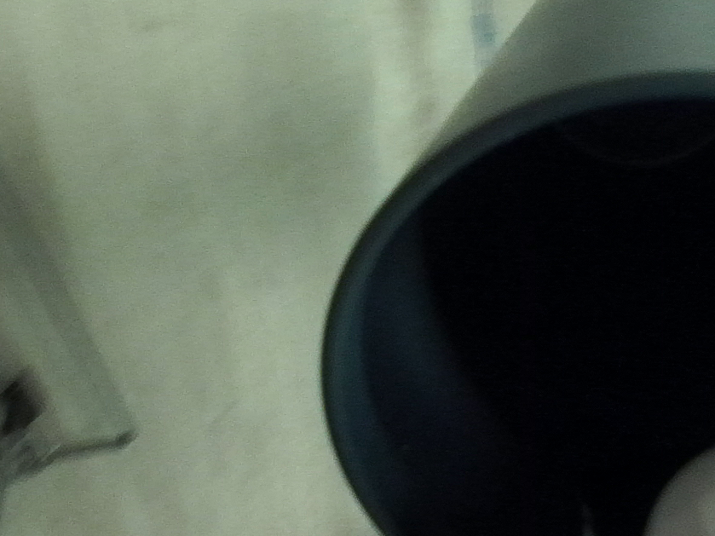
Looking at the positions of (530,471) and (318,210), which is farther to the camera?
(318,210)

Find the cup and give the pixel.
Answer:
(679, 278)

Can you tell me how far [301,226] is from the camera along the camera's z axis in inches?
14.30

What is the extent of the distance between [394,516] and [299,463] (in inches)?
12.24

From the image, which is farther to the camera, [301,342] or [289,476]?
[289,476]

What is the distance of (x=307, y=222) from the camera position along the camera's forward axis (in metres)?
0.363

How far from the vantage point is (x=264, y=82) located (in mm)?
330

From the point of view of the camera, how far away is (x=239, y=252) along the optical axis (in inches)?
14.38

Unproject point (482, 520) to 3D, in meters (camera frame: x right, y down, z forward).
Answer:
(0.019, 0.037, 0.137)

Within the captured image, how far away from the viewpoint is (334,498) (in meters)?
0.447

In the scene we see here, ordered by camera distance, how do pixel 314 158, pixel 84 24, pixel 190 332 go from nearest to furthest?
pixel 84 24, pixel 314 158, pixel 190 332

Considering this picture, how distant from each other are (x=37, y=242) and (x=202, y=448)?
0.388ft

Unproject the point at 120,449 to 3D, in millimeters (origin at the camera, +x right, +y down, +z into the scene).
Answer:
(-95, 74, 408)

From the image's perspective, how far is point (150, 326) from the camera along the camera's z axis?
1.236 ft

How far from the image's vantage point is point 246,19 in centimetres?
31.6

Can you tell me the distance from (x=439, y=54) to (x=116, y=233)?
13.3cm

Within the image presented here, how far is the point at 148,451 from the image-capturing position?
0.412 m

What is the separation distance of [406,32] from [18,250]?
0.156m
